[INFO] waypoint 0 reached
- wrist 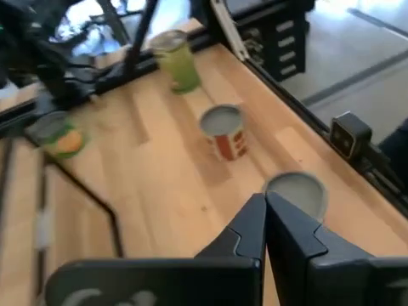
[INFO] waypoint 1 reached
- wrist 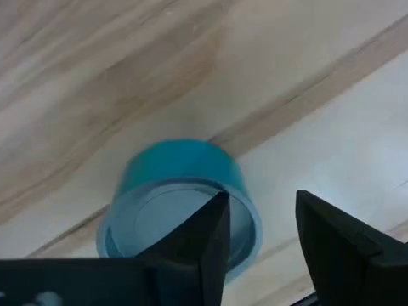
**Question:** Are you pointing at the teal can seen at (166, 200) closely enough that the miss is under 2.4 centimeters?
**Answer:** no

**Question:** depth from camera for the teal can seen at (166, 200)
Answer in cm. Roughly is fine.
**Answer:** 12

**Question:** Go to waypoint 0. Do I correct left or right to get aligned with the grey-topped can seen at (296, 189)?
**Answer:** right

